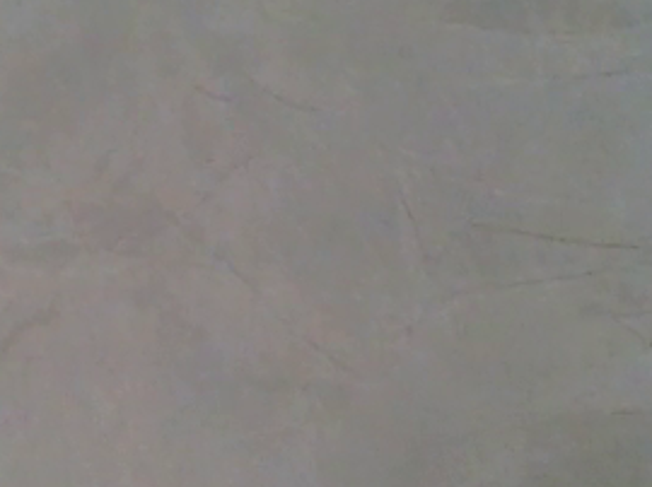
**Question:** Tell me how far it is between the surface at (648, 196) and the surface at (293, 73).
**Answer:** 8.1 centimeters

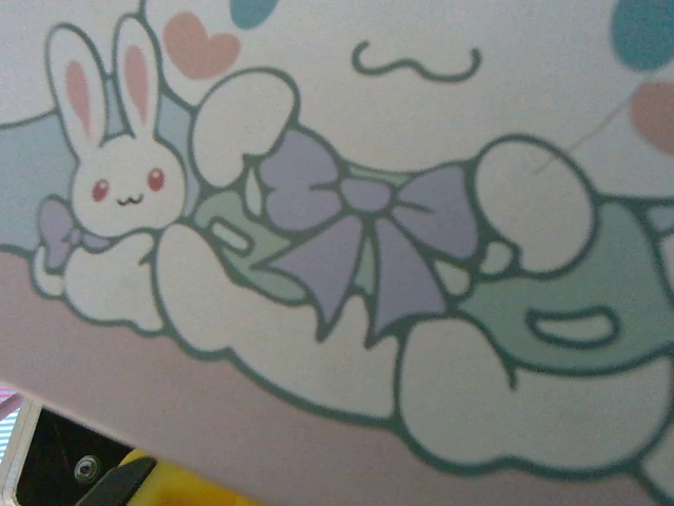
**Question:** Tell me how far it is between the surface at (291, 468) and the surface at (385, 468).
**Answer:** 1.2 centimeters

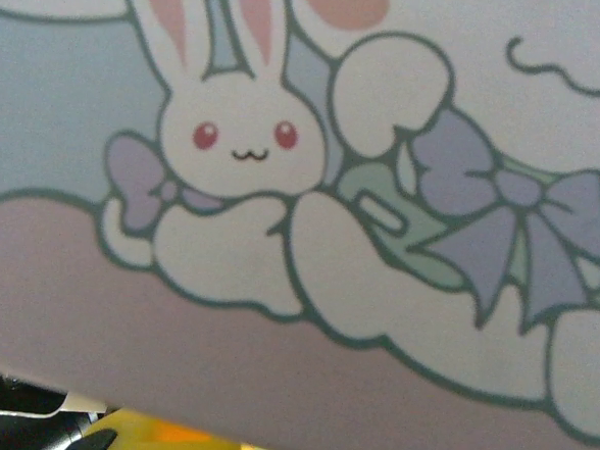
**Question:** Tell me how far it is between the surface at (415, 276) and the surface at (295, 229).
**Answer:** 1.8 centimeters

